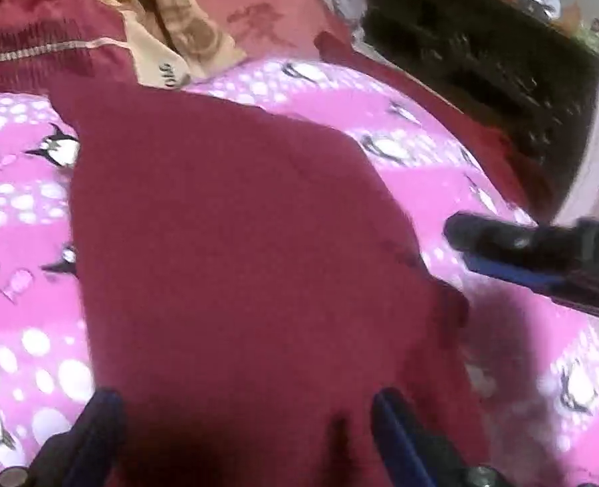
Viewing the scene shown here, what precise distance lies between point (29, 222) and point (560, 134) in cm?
97.1

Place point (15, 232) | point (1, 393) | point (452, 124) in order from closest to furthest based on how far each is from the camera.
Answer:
point (1, 393) → point (15, 232) → point (452, 124)

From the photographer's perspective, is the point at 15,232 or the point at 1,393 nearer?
the point at 1,393

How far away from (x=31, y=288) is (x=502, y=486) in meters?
0.20

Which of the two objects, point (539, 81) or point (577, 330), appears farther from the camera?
point (539, 81)

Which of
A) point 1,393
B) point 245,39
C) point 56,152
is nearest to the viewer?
point 1,393

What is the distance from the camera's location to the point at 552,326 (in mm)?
291

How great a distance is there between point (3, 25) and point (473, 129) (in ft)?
2.36

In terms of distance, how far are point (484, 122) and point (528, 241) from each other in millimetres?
933

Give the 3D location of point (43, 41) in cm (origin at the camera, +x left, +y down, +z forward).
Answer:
(34.9, -30.2, 45.1)

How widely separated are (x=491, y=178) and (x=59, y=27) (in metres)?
0.64

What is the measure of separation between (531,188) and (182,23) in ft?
2.08

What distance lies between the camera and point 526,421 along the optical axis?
0.794 ft

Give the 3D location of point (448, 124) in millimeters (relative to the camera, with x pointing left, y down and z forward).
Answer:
(-224, -178, 568)

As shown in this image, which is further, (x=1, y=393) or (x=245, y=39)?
(x=245, y=39)

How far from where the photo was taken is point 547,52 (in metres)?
0.73

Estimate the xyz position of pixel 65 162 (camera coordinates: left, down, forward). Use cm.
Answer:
(17.0, -6.4, 26.4)

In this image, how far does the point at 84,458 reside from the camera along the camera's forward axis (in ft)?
0.24

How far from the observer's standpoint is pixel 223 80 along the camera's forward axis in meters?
0.42

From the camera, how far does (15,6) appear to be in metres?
0.41

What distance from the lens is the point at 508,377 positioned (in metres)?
0.26

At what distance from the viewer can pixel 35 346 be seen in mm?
154

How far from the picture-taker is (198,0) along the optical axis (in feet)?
2.10
